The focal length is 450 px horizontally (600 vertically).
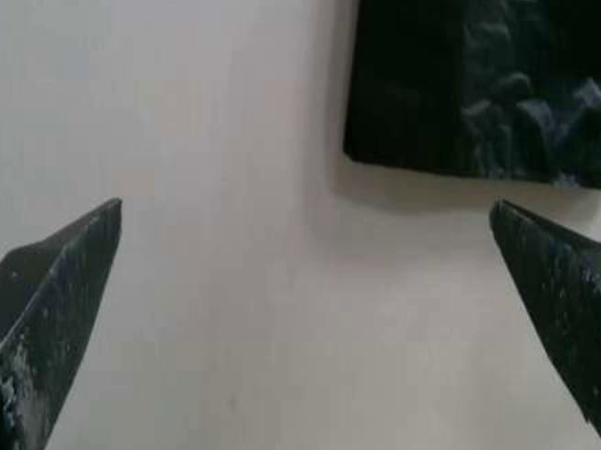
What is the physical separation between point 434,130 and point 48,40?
0.361m

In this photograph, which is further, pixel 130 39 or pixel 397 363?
pixel 397 363

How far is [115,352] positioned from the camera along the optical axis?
484 millimetres

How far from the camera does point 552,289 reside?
0.342 ft

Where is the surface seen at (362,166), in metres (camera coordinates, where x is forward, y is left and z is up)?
(0.449, -0.061, 0.044)

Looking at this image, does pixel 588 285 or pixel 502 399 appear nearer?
pixel 588 285

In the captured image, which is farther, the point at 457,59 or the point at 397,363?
the point at 397,363

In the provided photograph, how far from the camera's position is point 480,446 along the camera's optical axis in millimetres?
551

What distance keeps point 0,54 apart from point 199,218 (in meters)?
0.224

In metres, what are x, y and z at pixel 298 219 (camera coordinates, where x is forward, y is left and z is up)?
(0.458, 0.003, 0.005)

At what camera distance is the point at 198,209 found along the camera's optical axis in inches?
17.63

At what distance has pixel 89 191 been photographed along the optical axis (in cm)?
43.5

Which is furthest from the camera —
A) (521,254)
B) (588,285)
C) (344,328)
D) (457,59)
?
(344,328)

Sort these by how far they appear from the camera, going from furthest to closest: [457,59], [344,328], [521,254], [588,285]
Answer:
[344,328]
[457,59]
[521,254]
[588,285]

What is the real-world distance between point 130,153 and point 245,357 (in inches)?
8.18

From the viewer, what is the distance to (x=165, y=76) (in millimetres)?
412

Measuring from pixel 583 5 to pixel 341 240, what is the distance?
0.262 m

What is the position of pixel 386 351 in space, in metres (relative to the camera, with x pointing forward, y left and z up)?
(0.508, -0.094, -0.106)

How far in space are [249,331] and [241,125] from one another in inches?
6.74

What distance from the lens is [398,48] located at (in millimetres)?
380

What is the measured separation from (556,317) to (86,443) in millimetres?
545

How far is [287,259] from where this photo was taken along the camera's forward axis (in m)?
0.469

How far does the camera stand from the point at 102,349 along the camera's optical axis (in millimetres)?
482
